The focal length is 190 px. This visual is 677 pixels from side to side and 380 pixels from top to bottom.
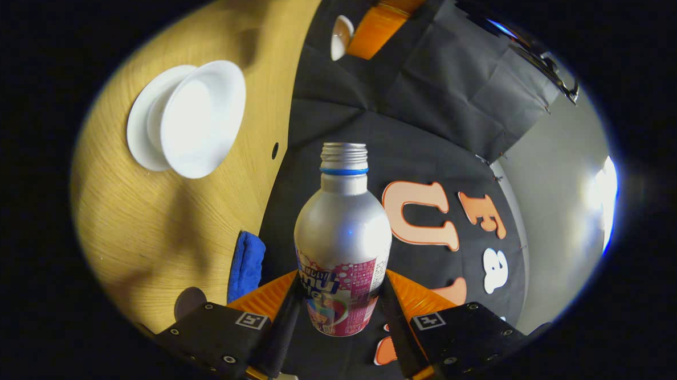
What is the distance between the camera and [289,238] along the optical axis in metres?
0.46

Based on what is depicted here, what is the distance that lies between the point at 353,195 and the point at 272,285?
0.09m

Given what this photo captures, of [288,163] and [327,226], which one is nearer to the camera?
[327,226]

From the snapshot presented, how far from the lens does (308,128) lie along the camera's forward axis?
58.2cm

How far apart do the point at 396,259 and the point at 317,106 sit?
0.65 meters

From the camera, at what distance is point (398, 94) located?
2.374 ft

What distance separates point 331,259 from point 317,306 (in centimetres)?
5.8

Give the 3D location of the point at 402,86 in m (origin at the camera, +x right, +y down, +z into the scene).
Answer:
(0.311, -0.578, 0.718)

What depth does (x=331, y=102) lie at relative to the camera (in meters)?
0.67

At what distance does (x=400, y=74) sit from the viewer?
2.243ft

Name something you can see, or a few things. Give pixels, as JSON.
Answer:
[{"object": "silver water bottle", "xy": [342, 228]}, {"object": "teacup", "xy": [199, 120]}]

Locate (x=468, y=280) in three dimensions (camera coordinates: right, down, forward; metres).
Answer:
(0.455, 0.357, 0.440)

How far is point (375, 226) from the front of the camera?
93 millimetres

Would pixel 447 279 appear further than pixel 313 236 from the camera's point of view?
Yes

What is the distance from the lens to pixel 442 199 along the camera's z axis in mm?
624

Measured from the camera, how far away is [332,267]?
0.291ft

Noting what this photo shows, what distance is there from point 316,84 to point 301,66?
0.450 feet

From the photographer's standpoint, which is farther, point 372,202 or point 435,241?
point 435,241
